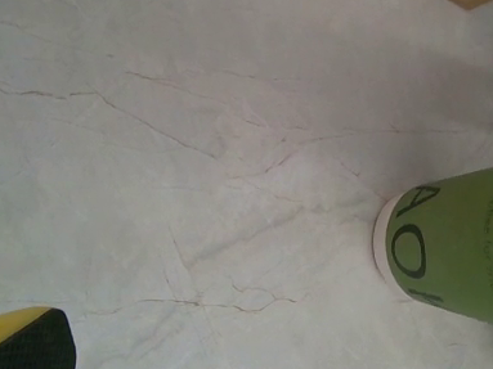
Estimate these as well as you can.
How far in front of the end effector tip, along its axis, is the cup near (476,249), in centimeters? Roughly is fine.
10
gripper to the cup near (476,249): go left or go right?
right
